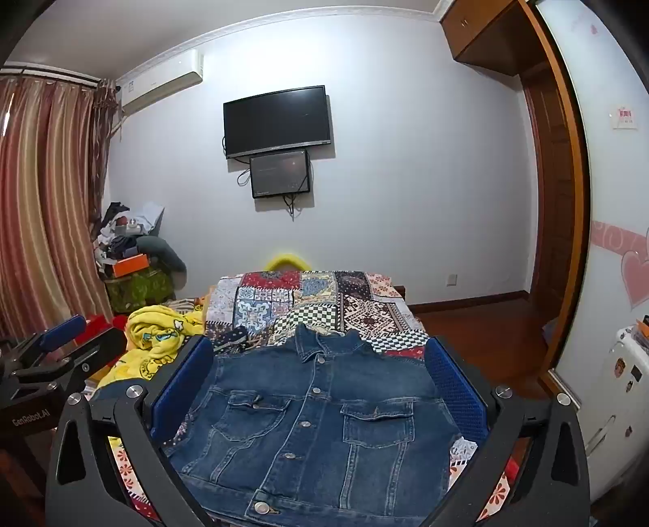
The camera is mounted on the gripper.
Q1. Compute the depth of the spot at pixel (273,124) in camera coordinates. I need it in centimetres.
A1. Around 139.4cm

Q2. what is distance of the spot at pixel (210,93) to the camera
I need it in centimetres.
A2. Around 137.3cm

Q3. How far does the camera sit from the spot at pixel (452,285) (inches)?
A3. Around 68.4in

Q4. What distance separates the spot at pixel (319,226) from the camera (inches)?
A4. Around 65.0in

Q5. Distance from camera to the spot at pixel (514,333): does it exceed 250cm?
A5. No

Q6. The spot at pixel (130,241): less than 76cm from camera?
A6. No

